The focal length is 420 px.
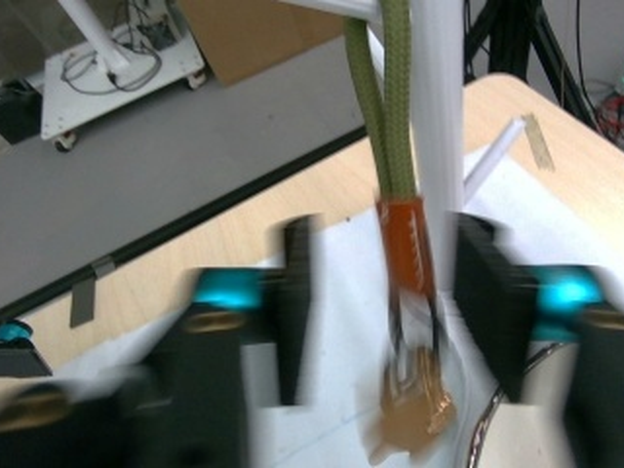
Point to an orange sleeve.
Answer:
[406, 234]

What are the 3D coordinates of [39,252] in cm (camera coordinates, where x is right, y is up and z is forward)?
(-86.8, -5.9, 140.7)

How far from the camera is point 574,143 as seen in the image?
330 millimetres

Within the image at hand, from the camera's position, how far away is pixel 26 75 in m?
2.07

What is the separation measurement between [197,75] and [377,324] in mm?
1617

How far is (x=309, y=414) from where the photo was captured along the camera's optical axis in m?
0.25

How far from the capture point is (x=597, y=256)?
0.25m

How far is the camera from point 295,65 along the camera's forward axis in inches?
64.08

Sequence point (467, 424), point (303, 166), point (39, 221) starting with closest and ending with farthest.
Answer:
point (467, 424) < point (303, 166) < point (39, 221)

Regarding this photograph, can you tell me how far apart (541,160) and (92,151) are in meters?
1.68

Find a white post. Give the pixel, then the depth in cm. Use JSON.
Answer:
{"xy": [437, 147], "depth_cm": 16.2}

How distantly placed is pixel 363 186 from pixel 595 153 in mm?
188

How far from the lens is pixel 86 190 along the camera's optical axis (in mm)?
1528

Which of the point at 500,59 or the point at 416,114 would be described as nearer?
the point at 416,114

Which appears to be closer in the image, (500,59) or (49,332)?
(49,332)

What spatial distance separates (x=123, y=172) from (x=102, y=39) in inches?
23.26

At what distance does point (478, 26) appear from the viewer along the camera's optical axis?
1.01m

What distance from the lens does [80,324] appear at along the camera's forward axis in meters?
0.36

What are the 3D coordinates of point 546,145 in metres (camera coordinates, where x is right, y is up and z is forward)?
(0.195, 0.074, 0.337)
